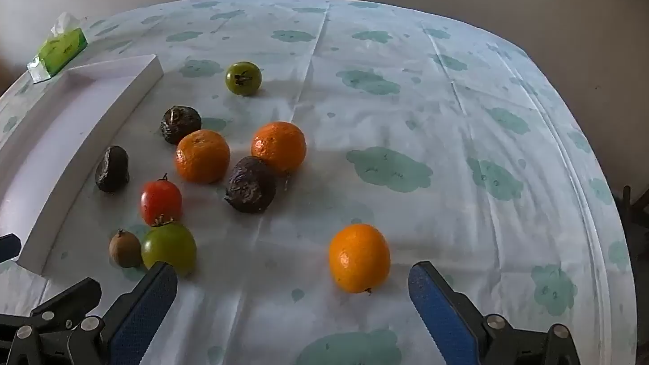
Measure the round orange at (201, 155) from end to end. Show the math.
Physical size: about 4.0 cm
Opposite edges: (197, 182), (206, 129)
Apparent size = sqrt((206 - 197)^2 + (182 - 129)^2) = 54 px
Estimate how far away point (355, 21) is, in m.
0.402
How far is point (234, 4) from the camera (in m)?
0.478
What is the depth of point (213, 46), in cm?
35.2
